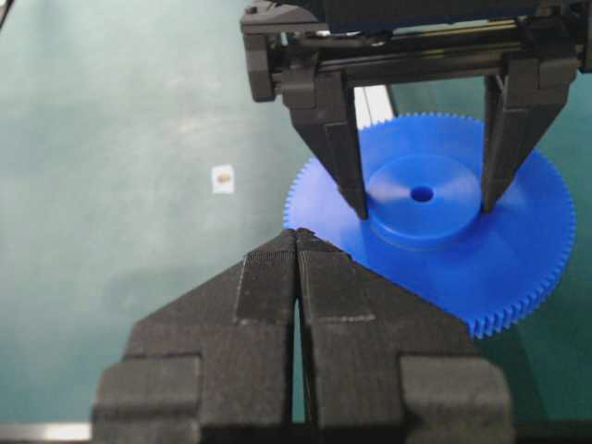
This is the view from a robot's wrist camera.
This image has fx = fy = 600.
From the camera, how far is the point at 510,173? About 24.0 centimeters.
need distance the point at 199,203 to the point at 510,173 About 26.6 centimeters.
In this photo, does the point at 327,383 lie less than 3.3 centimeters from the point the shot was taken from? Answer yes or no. No.
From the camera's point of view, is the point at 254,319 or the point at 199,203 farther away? The point at 199,203.
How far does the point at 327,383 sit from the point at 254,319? About 1.9 centimeters.
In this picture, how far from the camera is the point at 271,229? About 43.0 centimeters.
